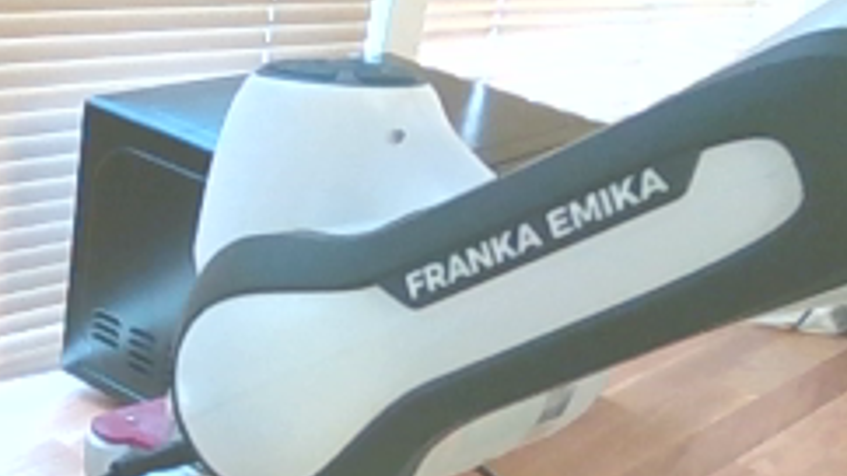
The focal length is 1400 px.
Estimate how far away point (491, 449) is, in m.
0.485
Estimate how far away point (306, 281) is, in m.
0.427
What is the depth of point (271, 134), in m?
0.528
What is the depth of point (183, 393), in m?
0.458
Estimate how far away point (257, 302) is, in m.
0.435
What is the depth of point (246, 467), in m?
0.443
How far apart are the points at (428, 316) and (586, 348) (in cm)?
4.8
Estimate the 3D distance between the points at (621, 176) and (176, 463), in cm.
26.2
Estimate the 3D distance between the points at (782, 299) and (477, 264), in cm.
8.2
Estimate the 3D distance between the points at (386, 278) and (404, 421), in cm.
4.3
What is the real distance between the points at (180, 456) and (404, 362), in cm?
18.8
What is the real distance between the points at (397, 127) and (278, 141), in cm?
4.5
